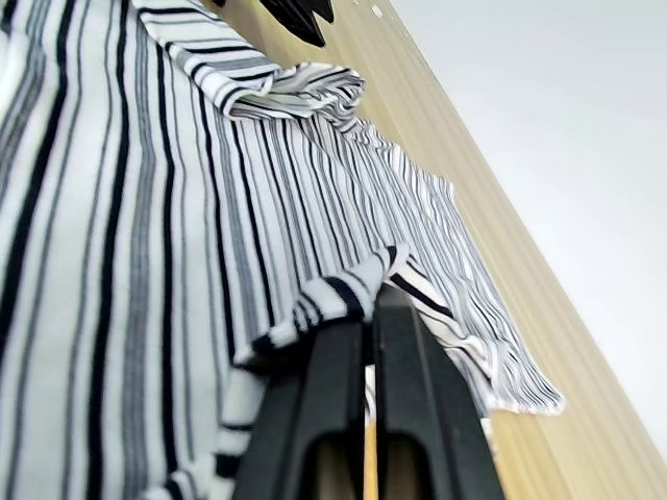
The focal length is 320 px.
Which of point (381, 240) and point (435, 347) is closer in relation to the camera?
point (435, 347)

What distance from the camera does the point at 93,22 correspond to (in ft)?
0.627

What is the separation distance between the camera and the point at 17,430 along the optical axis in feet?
0.322

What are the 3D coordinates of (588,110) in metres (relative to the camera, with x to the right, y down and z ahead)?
(0.458, -0.286, 0.575)

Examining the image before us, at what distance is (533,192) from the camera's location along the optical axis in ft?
2.069

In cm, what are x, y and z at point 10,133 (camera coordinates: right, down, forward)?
(-13.2, -5.4, 12.5)

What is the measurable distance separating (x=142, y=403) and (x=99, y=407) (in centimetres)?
1.4

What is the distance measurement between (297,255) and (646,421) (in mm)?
673

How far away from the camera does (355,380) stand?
61 millimetres

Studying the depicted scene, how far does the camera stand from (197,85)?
8.84 inches

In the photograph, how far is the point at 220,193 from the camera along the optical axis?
18.4 cm

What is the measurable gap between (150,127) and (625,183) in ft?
2.312

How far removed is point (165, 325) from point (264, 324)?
0.147ft

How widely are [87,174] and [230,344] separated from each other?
9.8cm

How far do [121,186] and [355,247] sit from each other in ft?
0.493

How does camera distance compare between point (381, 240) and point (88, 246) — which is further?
point (381, 240)

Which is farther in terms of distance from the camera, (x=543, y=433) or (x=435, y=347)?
(x=543, y=433)

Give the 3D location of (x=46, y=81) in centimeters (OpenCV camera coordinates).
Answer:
(-14.1, -9.0, 15.0)

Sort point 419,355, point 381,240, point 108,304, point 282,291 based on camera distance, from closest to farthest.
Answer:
point 419,355, point 108,304, point 282,291, point 381,240

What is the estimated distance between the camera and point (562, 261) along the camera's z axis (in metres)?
0.594

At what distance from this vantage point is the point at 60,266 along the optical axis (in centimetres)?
11.8

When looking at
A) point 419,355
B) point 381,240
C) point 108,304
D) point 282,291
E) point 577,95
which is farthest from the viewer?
point 577,95

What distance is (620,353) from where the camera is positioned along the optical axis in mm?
535
